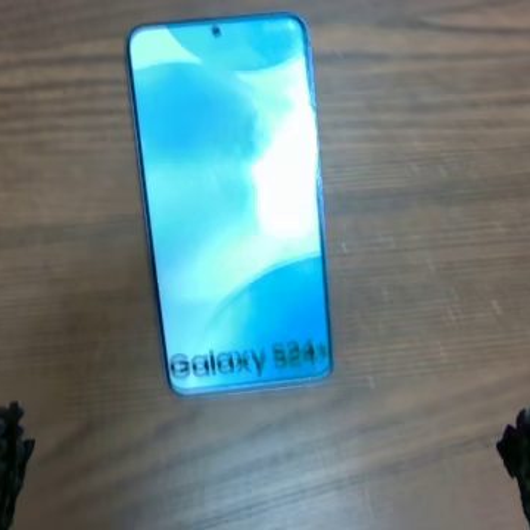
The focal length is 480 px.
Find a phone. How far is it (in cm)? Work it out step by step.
Location: (220, 75)
Opposite edges: (145, 211), (321, 194)
Size in the image = √((321 − 145)² + (211 − 194)²) = 177 px
Physical size ≈ 7.5 cm
Depth = focal length × physical size ÷ size in the image = 480 × 7.5 ÷ 177 = 20.3 cm
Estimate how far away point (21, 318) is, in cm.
21.1
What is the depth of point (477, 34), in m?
0.209
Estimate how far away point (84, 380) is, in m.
0.216
